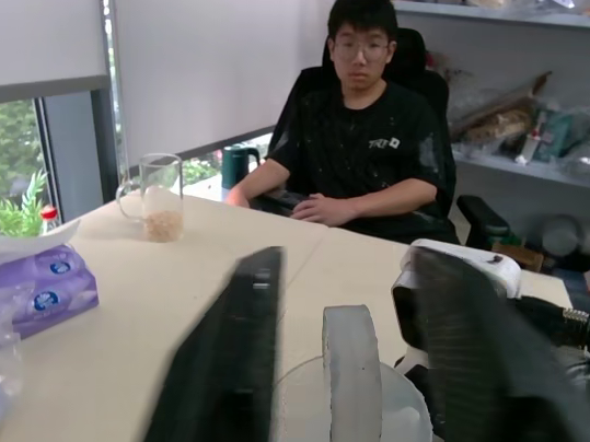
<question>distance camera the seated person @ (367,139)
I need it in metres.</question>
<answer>Looking through the camera, the seated person @ (367,139) is about 1.116 m away.</answer>
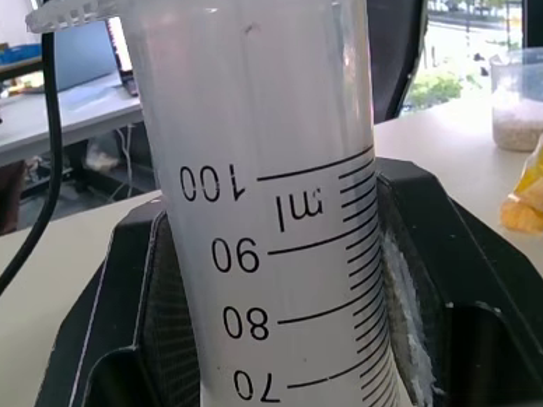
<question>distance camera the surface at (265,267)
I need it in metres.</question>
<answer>Looking through the camera, the surface at (265,267) is about 0.074 m away.</answer>
